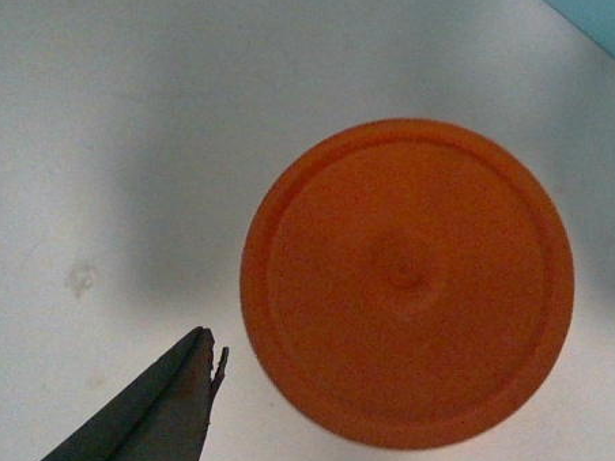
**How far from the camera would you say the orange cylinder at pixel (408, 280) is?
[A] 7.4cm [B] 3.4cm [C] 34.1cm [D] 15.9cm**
[A]

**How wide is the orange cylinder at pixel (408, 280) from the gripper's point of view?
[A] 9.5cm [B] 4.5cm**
[B]

